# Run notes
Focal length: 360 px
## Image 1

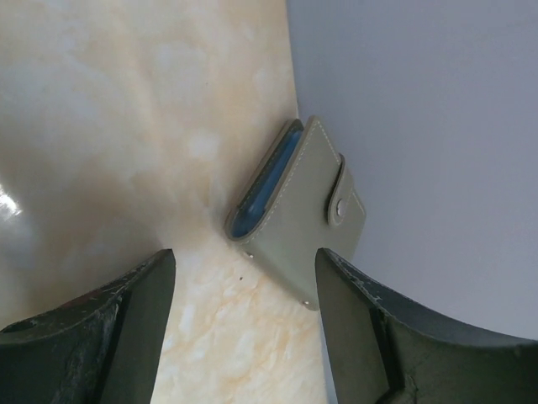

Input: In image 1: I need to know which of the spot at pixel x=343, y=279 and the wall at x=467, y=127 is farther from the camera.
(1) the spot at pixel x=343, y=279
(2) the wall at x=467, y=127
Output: (2) the wall at x=467, y=127
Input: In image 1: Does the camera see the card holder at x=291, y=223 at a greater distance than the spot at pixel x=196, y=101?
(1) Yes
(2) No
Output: (1) Yes
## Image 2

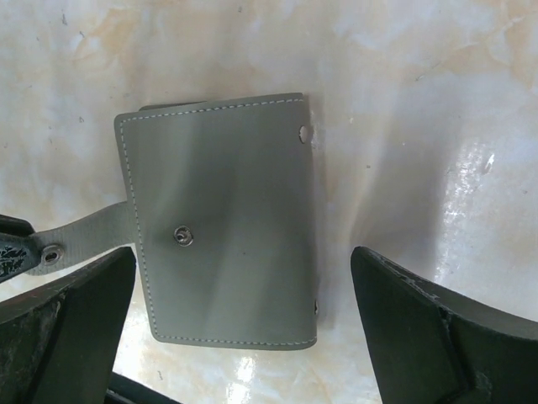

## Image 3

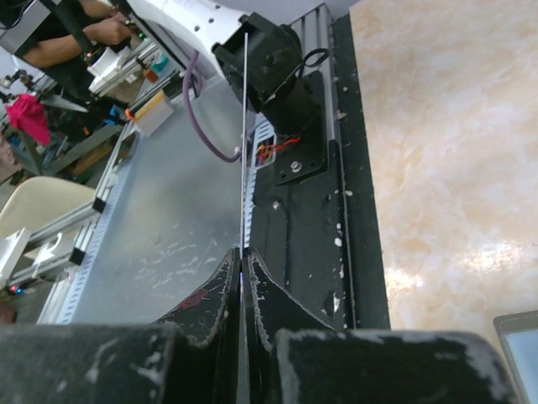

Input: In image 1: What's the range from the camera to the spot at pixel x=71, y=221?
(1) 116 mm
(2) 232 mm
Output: (1) 116 mm
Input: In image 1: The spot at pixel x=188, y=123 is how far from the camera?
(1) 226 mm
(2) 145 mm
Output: (2) 145 mm
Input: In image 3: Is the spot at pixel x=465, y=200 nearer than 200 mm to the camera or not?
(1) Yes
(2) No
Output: (2) No
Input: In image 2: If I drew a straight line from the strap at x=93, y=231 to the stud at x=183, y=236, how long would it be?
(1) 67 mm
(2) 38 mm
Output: (2) 38 mm
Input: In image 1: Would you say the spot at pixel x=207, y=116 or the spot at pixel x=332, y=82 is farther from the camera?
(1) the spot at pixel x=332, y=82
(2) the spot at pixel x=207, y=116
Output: (1) the spot at pixel x=332, y=82
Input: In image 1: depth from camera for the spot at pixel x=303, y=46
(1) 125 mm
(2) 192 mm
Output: (2) 192 mm
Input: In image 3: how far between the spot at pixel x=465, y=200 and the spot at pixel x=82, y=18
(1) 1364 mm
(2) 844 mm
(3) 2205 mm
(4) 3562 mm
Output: (1) 1364 mm
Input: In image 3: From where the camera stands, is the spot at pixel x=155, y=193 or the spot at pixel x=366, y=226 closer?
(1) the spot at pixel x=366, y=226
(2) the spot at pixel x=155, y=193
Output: (1) the spot at pixel x=366, y=226
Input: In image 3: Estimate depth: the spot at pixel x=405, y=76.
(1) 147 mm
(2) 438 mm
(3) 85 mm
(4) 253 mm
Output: (2) 438 mm
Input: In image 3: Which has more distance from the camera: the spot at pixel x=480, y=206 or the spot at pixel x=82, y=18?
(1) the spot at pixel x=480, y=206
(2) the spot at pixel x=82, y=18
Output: (2) the spot at pixel x=82, y=18
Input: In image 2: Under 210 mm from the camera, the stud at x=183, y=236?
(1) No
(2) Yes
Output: (2) Yes
